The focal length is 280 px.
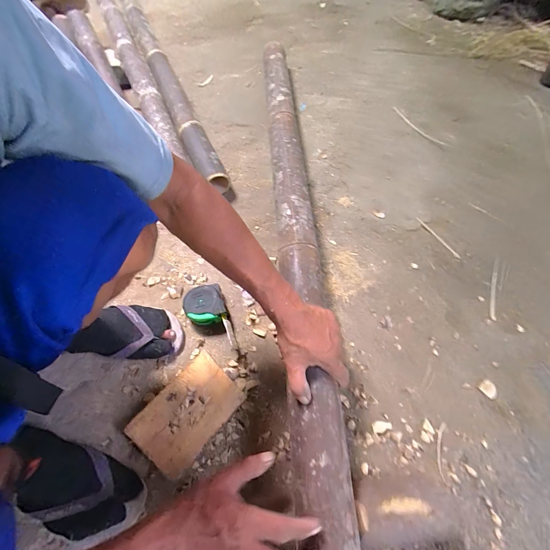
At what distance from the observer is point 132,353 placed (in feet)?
1.70

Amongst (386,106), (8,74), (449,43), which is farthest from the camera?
(449,43)

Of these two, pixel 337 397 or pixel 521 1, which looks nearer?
pixel 337 397

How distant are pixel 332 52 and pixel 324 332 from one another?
1187 millimetres

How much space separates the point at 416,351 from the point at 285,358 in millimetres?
294

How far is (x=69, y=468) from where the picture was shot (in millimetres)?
418

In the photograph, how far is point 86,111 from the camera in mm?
217

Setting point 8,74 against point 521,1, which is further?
point 521,1

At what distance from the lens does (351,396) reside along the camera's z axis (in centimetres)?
51.1

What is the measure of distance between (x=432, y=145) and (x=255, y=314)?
69.5 centimetres

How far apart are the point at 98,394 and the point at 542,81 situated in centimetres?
151.4

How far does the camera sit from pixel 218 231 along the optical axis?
365 millimetres

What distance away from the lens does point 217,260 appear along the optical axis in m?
0.39

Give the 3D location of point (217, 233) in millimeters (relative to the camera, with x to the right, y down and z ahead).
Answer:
(-73, -53, 365)

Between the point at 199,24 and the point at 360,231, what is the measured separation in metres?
1.15

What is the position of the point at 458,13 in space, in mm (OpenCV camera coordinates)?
(678, -965, 1052)

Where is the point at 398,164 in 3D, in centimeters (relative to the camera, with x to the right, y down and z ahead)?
(33.3, -29.7, 76.8)

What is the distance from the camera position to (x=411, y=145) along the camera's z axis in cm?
80.6

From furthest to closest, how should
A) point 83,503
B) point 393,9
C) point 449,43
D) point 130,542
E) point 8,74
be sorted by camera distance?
1. point 393,9
2. point 449,43
3. point 83,503
4. point 130,542
5. point 8,74

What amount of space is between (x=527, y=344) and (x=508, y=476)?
0.24 meters

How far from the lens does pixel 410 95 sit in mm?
957

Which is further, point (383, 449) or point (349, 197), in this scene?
point (349, 197)

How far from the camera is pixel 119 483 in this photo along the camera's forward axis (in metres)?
0.43
